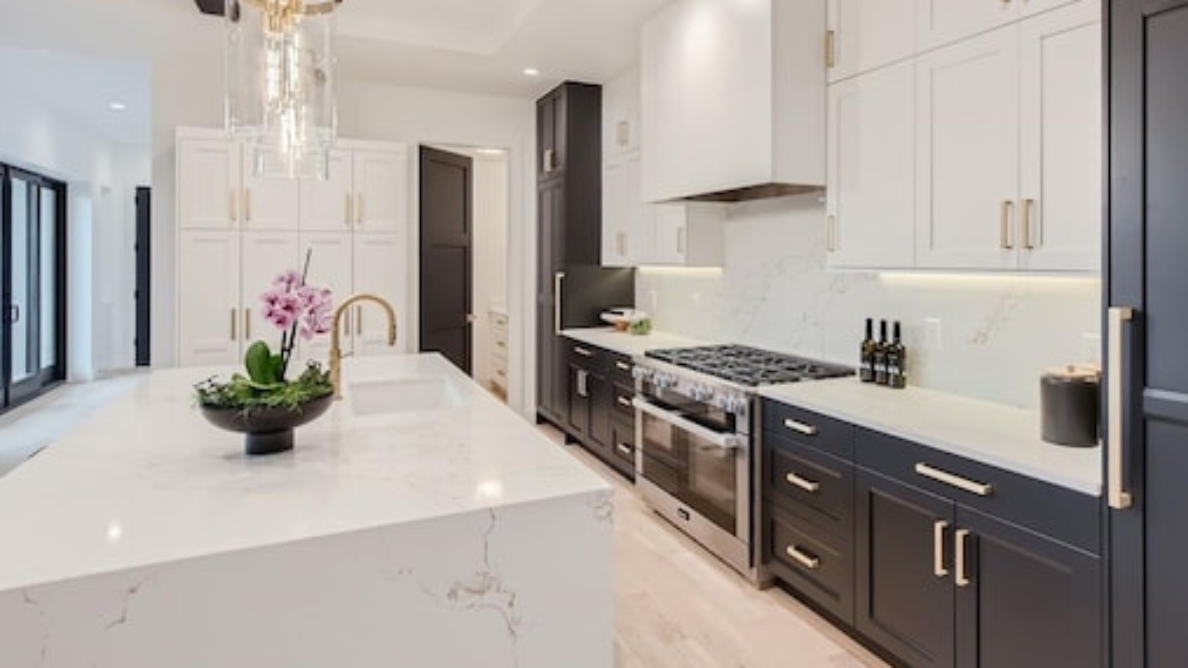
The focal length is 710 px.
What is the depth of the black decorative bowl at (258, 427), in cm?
161.1
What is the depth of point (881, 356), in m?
2.930
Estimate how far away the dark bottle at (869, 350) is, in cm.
297.7
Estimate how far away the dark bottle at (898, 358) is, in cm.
285.2
